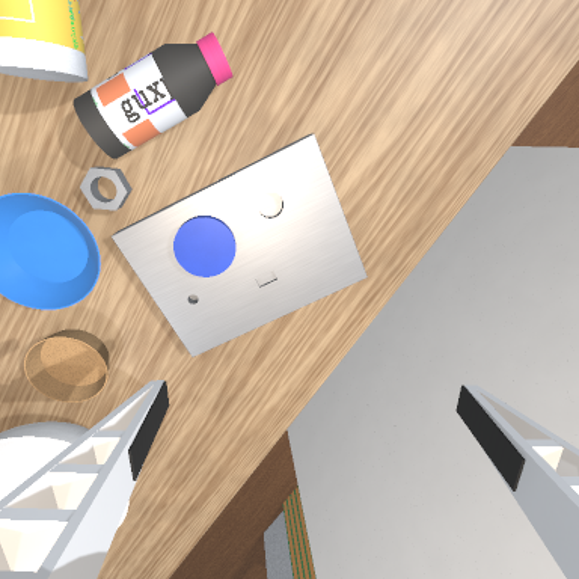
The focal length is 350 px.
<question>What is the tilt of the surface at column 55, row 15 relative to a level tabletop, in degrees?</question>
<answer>approx. 51°</answer>
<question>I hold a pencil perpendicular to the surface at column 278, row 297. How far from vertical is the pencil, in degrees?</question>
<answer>approx. 0°</answer>
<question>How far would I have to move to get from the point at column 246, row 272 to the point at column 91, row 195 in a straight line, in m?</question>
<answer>approx. 0.14 metres</answer>
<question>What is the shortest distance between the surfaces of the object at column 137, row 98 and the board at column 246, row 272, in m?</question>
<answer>approx. 0.05 metres</answer>
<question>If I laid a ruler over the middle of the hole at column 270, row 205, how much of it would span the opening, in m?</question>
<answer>approx. 0.02 metres</answer>
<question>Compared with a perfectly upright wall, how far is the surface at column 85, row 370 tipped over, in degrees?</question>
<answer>approx. 90°</answer>
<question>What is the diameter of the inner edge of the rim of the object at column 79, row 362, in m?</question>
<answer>approx. 0.07 metres</answer>
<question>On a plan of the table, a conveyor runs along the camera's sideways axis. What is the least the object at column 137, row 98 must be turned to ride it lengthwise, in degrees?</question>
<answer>approx. 25°</answer>
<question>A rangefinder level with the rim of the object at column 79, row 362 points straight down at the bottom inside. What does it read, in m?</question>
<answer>approx. 0.02 metres</answer>
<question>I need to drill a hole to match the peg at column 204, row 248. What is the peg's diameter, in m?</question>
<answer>approx. 0.05 metres</answer>
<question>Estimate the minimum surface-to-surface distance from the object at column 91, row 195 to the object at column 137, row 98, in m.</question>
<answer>approx. 0.01 metres</answer>
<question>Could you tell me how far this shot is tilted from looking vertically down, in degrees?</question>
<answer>approx. 25°</answer>
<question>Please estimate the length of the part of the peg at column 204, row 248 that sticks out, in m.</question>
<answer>approx. 0.01 metres</answer>
